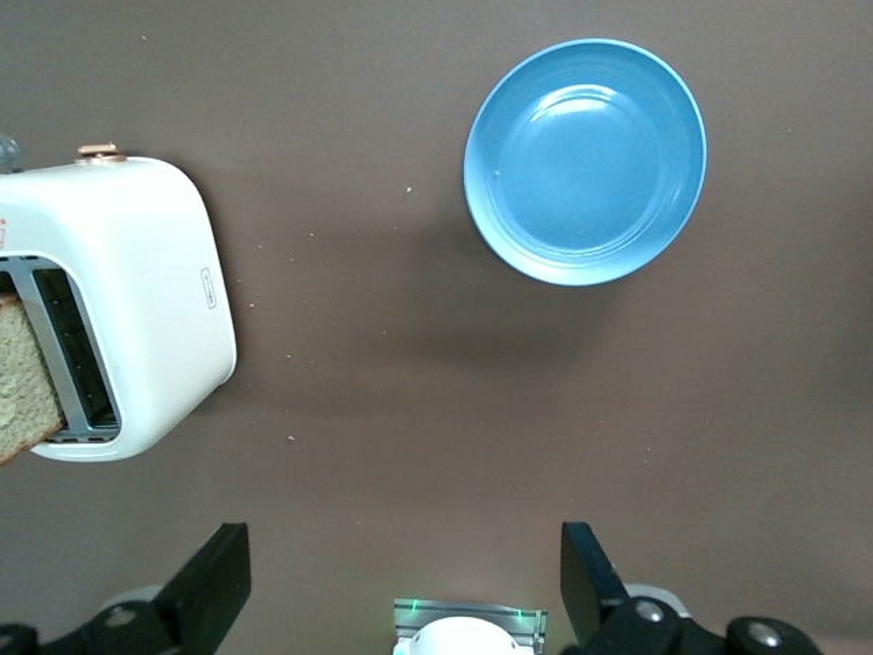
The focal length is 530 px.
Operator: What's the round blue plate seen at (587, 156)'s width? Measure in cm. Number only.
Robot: 19.5
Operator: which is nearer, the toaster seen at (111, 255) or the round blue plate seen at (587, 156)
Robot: toaster
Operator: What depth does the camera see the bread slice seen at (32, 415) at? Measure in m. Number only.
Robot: 0.390
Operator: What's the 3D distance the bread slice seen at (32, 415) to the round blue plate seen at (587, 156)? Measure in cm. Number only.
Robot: 48.3
